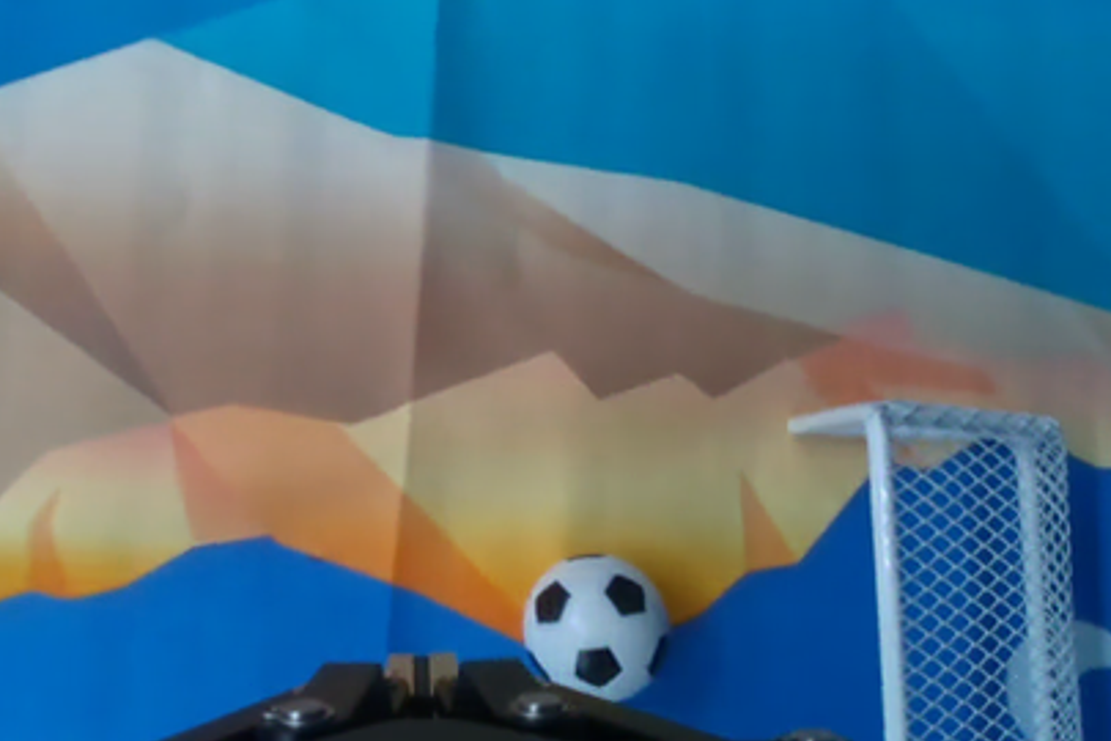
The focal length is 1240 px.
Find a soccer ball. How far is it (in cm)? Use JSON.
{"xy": [596, 624], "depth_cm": 27.6}
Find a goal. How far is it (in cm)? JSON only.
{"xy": [972, 594], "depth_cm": 31.1}
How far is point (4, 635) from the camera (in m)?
0.298
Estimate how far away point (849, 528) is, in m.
0.315
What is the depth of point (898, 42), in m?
0.335
